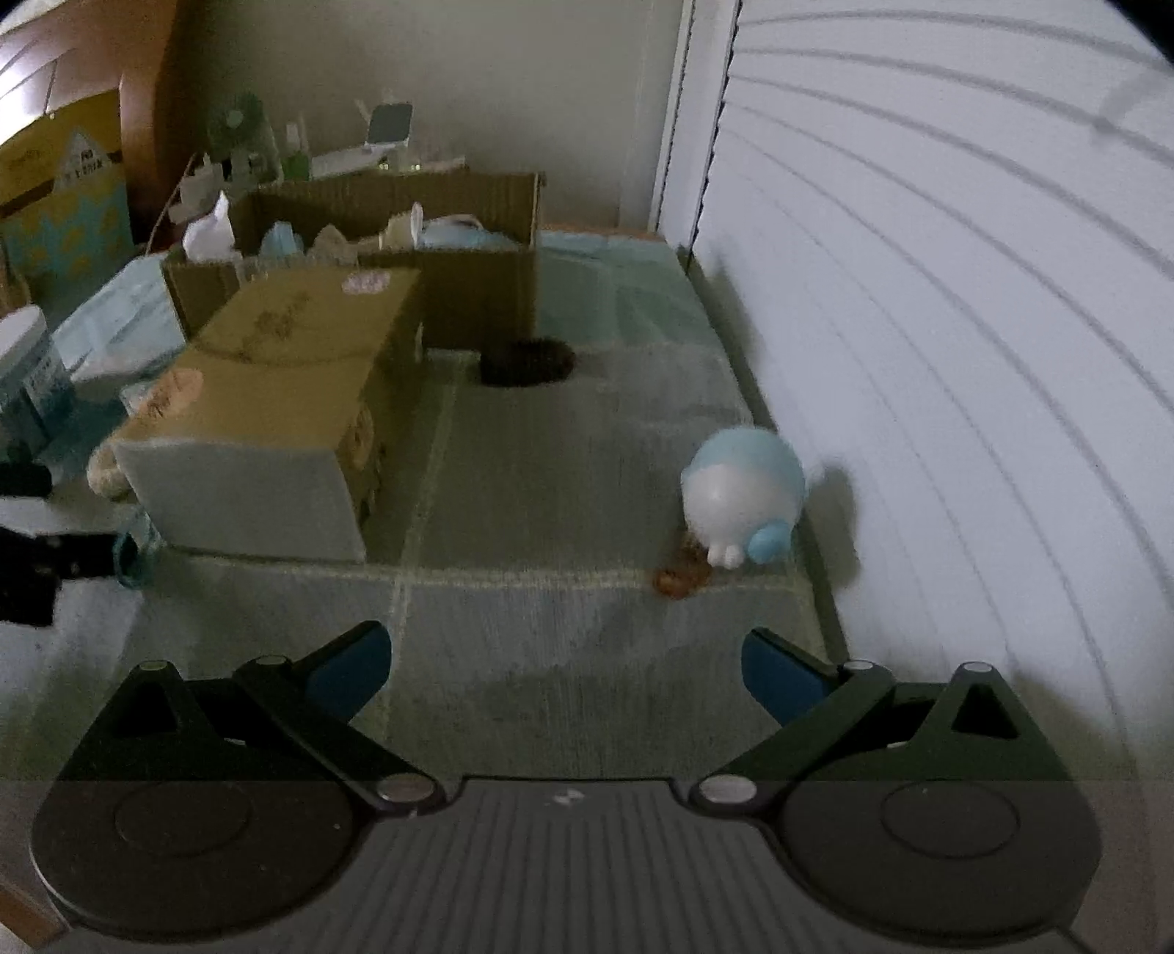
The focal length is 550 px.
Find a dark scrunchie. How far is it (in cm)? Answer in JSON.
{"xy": [532, 362], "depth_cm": 25.5}
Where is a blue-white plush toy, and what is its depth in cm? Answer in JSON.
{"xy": [743, 488], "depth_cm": 18.0}
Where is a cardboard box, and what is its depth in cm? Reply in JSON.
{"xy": [258, 448], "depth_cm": 14.7}
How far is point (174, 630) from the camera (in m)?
0.158
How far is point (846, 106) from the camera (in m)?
0.180
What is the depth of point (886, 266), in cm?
17.1
